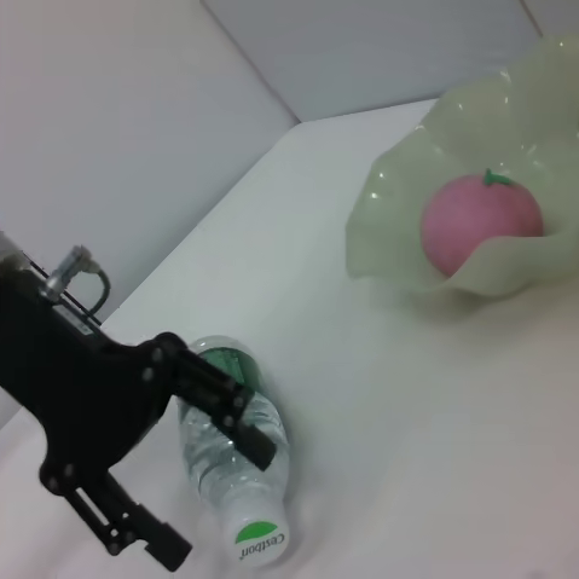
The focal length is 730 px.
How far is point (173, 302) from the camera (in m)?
0.746
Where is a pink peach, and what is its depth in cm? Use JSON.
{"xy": [482, 224], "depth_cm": 39.0}
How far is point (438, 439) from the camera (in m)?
0.365
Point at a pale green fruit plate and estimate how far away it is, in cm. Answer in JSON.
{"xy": [397, 198], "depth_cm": 49.4}
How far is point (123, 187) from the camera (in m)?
0.859
